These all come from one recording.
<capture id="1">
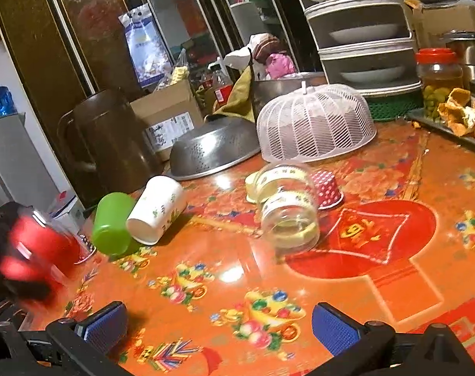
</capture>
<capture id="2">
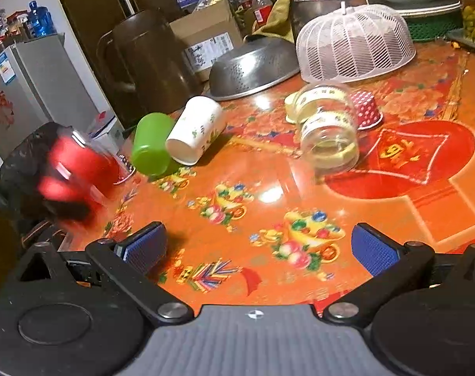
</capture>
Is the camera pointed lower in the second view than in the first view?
Yes
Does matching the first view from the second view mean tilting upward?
Yes
